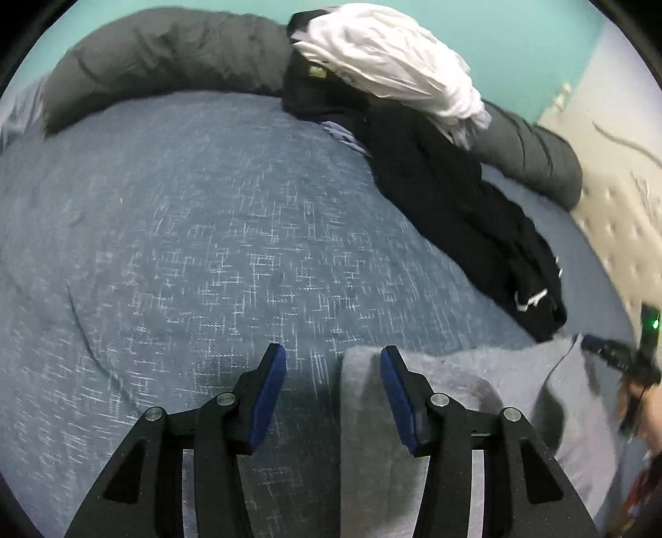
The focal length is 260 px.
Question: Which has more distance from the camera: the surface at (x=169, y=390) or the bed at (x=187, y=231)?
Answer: Out of the bed at (x=187, y=231) and the surface at (x=169, y=390), the one further from the camera is the bed at (x=187, y=231).

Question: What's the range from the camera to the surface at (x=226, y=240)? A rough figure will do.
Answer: From the viewpoint of this photo, the surface at (x=226, y=240) is 19 cm away.

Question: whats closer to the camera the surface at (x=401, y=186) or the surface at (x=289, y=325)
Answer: Between the surface at (x=401, y=186) and the surface at (x=289, y=325), the one that comes first in depth is the surface at (x=289, y=325).

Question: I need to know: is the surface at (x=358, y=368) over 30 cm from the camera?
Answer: no

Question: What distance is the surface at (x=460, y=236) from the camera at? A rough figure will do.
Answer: The camera sees the surface at (x=460, y=236) at a depth of 26 cm.

